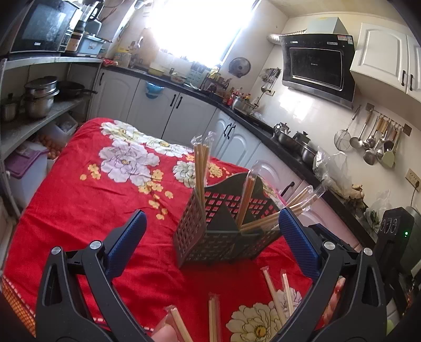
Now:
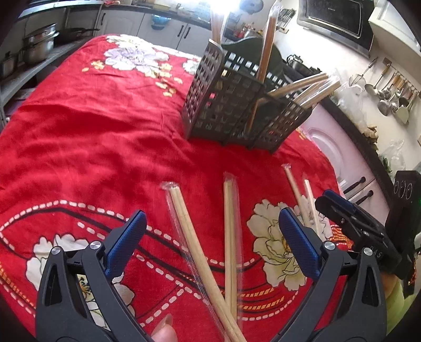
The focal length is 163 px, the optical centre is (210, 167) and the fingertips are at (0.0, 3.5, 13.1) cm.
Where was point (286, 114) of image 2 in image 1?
[262, 238]
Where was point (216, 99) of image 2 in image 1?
[201, 247]
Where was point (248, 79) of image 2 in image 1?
[226, 233]
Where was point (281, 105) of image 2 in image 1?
[257, 237]
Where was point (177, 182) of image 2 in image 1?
[175, 305]
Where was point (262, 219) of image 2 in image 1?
[238, 321]
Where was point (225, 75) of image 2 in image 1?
[207, 236]
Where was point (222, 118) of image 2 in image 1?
[207, 254]
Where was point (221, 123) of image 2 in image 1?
[206, 256]
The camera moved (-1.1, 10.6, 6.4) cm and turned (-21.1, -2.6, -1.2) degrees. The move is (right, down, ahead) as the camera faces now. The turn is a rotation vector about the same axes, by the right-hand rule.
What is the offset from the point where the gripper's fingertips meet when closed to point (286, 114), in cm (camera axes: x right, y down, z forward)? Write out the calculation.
In image 1: (262, 238)
Lens distortion: too large to triangulate
Depth ≈ 21.6 cm
Right of the camera ≈ 11.4 cm
Down from the camera ≈ -8.0 cm
Offset = (right, down, depth) - fingertips = (11.4, -8.0, 21.6) - (0.0, 3.5, 13.1) = (11.4, -11.5, 8.5) cm
Between the fingers? no
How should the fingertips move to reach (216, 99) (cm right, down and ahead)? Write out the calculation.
In image 1: (201, 247)
Lens distortion: too large to triangulate
Depth ≈ 17.2 cm
Right of the camera ≈ 0.8 cm
Down from the camera ≈ -7.7 cm
Offset = (right, down, depth) - fingertips = (0.8, -7.7, 17.2) - (0.0, 3.5, 13.1) = (0.8, -11.2, 4.1) cm
Between the fingers? no
